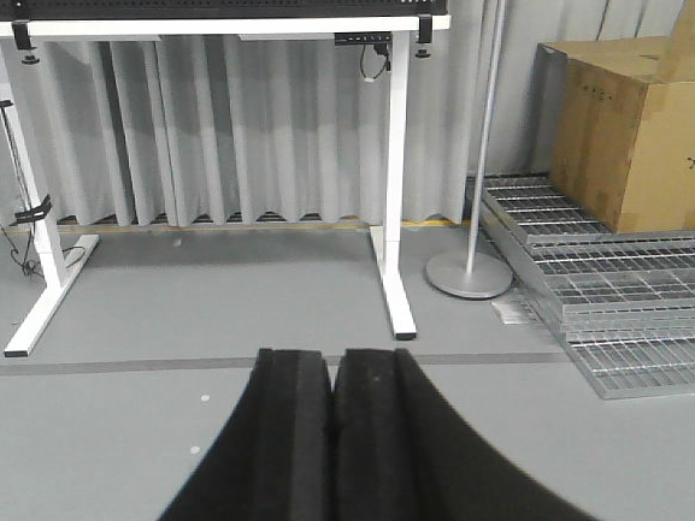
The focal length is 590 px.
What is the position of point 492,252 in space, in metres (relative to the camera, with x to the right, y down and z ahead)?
(0.510, -0.031, 2.124)

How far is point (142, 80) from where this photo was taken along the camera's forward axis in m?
2.00

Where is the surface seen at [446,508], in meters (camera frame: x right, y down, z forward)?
(0.012, 0.031, 0.078)

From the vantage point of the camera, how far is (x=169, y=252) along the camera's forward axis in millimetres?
2113

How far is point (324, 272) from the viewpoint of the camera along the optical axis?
6.567 feet

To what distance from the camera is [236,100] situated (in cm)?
203.3

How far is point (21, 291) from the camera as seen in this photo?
187.1 centimetres

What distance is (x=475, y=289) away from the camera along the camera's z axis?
1877 mm

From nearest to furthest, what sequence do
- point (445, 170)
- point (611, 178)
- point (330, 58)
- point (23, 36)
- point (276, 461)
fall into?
point (276, 461)
point (23, 36)
point (611, 178)
point (330, 58)
point (445, 170)

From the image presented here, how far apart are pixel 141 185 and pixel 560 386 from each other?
5.056 ft

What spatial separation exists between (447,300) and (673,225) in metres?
0.69

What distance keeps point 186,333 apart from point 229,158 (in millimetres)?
763

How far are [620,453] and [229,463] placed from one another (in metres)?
1.44

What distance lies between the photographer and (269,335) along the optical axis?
5.553ft

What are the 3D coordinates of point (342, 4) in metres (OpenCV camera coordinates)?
(-0.011, -0.570, 1.305)

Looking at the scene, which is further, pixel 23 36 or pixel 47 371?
pixel 47 371

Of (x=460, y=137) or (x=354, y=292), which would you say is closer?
(x=354, y=292)

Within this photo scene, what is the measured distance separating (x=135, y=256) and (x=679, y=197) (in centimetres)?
173.6

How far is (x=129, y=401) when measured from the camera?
1456mm

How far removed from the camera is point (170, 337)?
1.68m

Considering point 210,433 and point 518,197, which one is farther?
point 518,197

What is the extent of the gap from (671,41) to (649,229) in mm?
541

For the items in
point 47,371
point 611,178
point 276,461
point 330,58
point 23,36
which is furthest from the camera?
point 330,58
